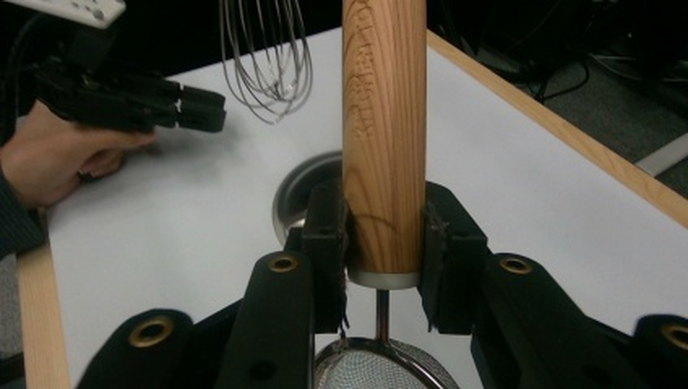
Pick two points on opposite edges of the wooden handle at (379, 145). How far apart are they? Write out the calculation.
Actual size ≈ 2.0 cm
Edge pixels: (344, 145), (424, 145)
Size in pixels = 424 − 344 = 80 px
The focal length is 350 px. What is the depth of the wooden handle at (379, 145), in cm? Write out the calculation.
Distance = focal length × actual size ÷ size in pixels = 350 × 2.0 ÷ 80 = 8.8 cm
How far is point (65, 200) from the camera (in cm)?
33.3
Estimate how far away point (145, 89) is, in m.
0.323
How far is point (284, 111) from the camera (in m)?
0.417
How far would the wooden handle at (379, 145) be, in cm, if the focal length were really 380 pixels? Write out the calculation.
Distance = focal length × actual size ÷ size in pixels = 380 × 2.0 ÷ 80 = 9.5 cm
